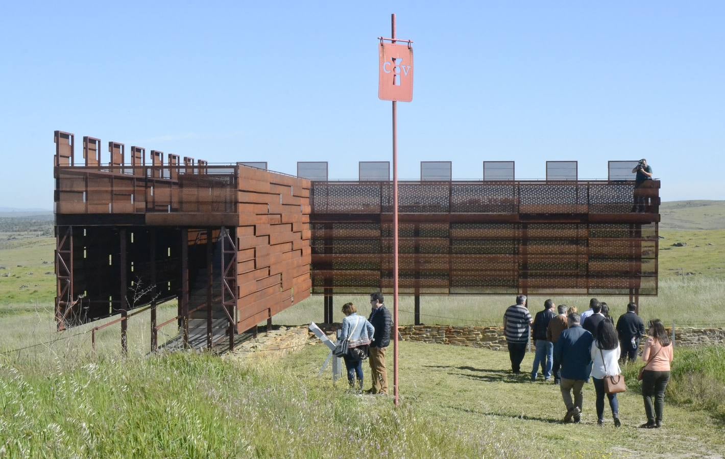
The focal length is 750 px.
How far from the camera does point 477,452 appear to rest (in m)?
7.46

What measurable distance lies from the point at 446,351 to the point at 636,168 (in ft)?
27.7

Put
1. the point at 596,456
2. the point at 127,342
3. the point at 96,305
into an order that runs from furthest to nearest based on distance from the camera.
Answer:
1. the point at 96,305
2. the point at 127,342
3. the point at 596,456

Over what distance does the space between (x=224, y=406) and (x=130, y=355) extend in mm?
3445

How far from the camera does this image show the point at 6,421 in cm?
633

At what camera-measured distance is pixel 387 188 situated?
23531mm

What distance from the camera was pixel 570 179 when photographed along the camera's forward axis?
76.8 ft

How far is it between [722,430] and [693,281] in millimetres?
30065

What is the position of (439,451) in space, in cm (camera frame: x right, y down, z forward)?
(74, 212, 718)

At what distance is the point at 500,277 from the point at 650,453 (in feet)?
45.7

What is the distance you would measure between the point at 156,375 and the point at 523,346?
933 centimetres

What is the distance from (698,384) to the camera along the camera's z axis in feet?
43.4

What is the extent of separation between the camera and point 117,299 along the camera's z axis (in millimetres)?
20328

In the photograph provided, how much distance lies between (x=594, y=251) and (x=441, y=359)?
7378 mm

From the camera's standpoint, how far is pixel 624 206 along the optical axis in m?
23.3

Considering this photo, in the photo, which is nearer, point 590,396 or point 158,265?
point 590,396

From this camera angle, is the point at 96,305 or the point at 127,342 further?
the point at 96,305

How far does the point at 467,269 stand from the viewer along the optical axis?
77.4ft

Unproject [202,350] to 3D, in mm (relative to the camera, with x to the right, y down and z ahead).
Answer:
(-2969, 2239, 13953)

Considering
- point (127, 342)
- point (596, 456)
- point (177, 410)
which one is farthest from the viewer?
point (127, 342)

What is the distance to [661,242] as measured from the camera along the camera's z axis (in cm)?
6844

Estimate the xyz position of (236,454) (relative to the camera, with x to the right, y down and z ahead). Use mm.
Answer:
(-1031, 1836, 6141)
